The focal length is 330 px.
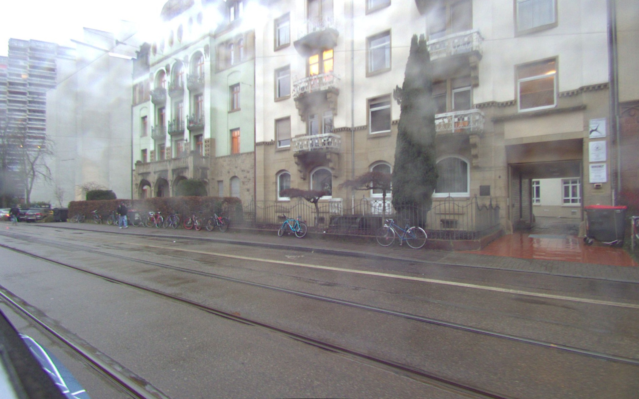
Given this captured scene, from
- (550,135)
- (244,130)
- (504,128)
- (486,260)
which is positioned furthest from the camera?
(244,130)

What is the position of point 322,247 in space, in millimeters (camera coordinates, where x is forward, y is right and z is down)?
(11294, 266, 1636)

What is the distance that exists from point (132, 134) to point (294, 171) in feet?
79.0

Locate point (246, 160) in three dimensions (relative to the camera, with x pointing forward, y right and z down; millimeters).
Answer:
(25163, -5131, -2775)

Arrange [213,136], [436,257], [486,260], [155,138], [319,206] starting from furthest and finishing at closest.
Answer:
[155,138], [213,136], [319,206], [436,257], [486,260]

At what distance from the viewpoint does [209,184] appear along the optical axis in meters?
27.2

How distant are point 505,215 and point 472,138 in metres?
3.57

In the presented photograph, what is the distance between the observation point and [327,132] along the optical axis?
69.2ft

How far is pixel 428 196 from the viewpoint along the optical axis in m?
11.6

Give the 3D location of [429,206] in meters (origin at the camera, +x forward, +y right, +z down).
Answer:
(11.71, 4.04, 0.29)

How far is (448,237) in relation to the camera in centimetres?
1072

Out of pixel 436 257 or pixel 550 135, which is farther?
pixel 550 135

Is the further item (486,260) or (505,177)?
(505,177)

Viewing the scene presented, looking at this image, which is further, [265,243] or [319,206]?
[319,206]

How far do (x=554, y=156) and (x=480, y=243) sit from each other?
280 inches

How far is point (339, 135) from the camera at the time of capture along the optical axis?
19.7 metres

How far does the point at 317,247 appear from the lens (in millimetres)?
11628

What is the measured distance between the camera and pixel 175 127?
30988 mm

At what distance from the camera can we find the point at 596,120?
12714 millimetres

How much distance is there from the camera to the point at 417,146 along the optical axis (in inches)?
455

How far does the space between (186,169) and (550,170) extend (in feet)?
81.5

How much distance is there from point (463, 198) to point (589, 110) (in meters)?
5.61

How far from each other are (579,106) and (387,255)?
10.1m
